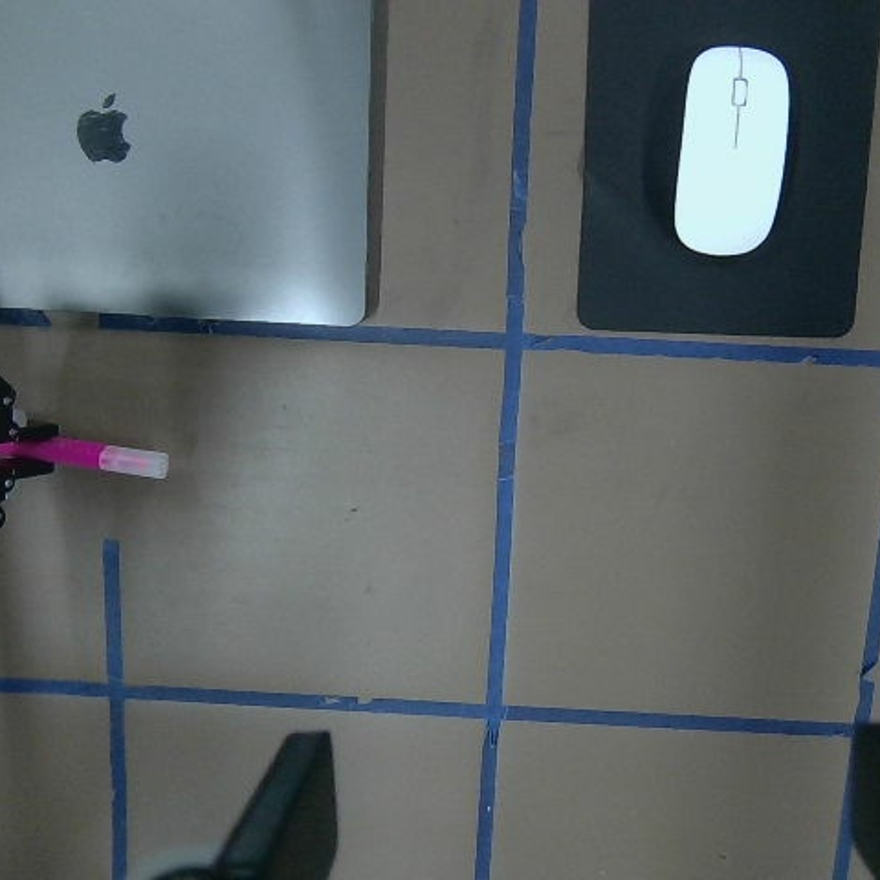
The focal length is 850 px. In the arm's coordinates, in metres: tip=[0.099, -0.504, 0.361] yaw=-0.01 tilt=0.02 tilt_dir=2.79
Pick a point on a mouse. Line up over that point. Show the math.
Mouse: pixel (734, 142)
Where the gripper would land: (554, 470)
Gap right in the image ≈ 0.102 m
Gap up in the image ≈ 0.186 m
Image right, in the arm's axes = (cos(yaw), sin(yaw)) = (cos(-0.01), sin(-0.01)) = (1.000, -0.010)
Image up, in the arm's axes = (-sin(yaw), cos(yaw)) = (0.010, 1.000)
Move = gap right × image right + gap up × image up = 0.102 × (1.000, -0.010) + 0.186 × (0.010, 1.000) = (0.104, 0.185) m
Goal = tip + move = (0.099, -0.504) + (0.104, 0.185) = (0.203, -0.319) m
Length of the move = √(0.104² + 0.185²) = 0.212 m
Lined up before moving (within 0.02 m)? 0.212 ≥ 0.02, so no
